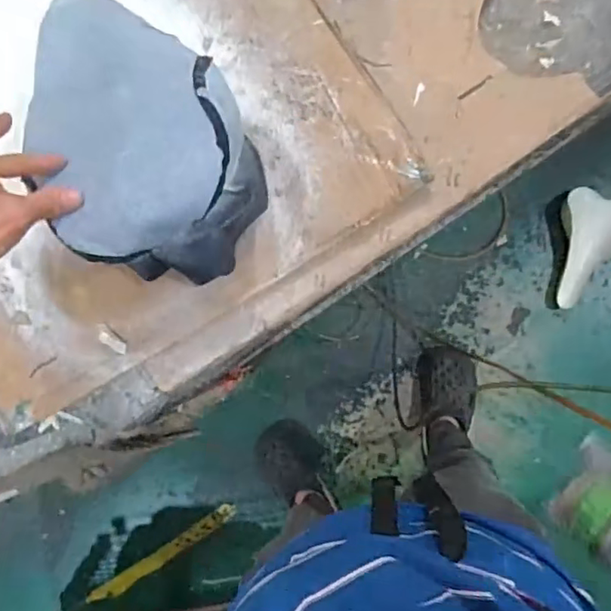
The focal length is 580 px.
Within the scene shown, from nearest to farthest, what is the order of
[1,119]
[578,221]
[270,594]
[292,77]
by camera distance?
[270,594] < [1,119] < [292,77] < [578,221]

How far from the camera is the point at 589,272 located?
52.64 inches

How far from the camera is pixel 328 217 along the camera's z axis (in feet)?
2.114

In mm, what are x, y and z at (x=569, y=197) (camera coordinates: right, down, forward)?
(581, -240, 1306)

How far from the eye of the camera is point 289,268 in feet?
2.164

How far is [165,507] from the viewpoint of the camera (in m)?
1.432

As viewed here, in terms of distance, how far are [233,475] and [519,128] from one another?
3.453 feet

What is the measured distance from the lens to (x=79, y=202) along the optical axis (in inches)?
19.03

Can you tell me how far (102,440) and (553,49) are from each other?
0.725m

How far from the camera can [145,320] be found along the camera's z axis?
26.56 inches

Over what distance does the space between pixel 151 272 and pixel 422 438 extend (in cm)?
89.1

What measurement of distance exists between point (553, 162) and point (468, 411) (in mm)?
608

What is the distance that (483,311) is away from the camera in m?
1.377

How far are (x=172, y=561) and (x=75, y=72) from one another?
126.2 centimetres

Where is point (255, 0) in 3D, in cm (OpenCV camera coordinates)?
(-5.9, -35.2, 65.7)

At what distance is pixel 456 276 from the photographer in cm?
137.9

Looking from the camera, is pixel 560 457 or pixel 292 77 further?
pixel 560 457

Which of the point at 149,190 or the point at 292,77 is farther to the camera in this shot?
the point at 292,77

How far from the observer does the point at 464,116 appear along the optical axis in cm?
65.5

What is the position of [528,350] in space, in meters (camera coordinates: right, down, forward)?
(0.509, 0.103, 1.359)

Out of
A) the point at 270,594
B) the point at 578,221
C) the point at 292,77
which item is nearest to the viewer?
the point at 270,594

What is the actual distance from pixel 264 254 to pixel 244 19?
272 mm

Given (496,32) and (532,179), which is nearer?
(496,32)
